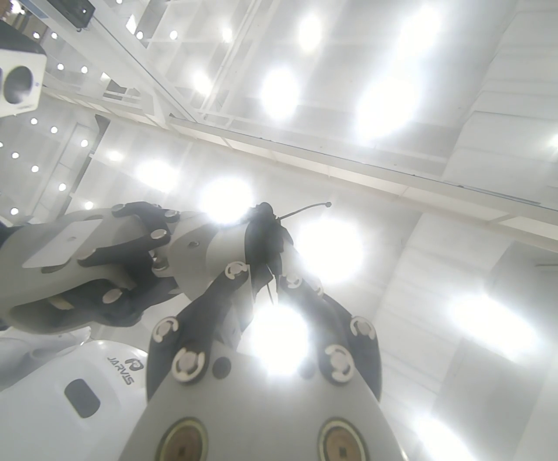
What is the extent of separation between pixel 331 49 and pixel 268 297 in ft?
12.294

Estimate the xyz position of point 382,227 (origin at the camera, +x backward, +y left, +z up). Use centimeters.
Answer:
(-238.4, -140.4, 1.7)

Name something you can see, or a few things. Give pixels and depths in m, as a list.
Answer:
- ceiling (437, 65): 2.394 m

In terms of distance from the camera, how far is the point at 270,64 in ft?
10.616

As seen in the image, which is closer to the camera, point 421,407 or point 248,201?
point 421,407

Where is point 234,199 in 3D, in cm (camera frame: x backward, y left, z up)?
(-299.7, 51.9, 45.2)

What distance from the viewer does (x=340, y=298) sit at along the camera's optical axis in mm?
2367

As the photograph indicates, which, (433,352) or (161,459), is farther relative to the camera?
(433,352)

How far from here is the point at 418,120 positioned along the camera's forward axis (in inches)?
94.42

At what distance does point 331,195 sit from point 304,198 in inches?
14.59

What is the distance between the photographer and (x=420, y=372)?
1.797 meters

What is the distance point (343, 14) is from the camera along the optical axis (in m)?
2.926

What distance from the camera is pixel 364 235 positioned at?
8.031 ft

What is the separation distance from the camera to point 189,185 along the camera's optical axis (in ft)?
11.163

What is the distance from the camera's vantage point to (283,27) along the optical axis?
3.238 metres

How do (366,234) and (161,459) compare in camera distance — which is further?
(366,234)

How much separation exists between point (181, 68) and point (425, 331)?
581.8 centimetres

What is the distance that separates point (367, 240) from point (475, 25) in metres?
2.880
